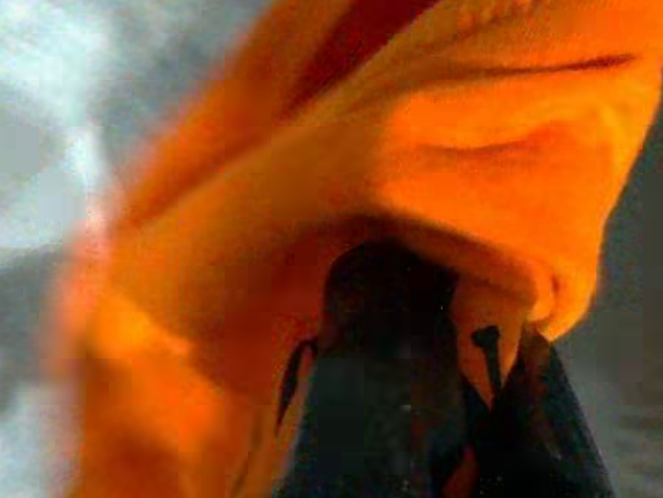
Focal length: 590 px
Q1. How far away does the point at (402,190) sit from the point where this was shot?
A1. 6.7 centimetres

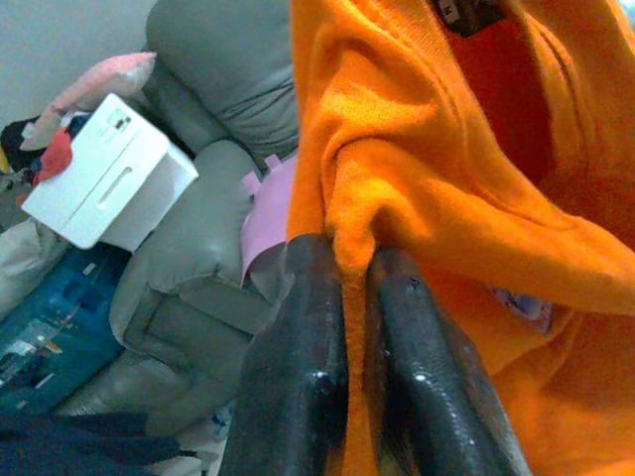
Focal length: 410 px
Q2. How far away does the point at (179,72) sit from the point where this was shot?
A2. 101.1 centimetres

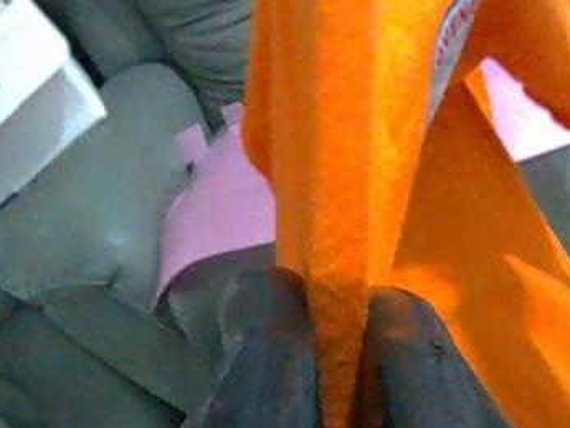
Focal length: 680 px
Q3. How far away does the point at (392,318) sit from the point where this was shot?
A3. 7.5 centimetres

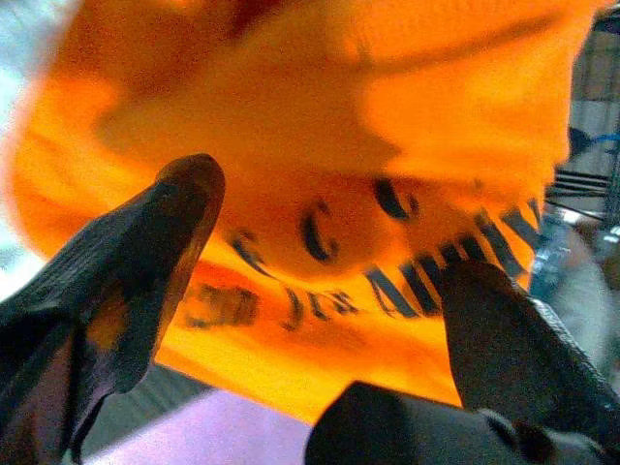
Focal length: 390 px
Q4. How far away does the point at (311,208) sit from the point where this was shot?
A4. 11.4 centimetres

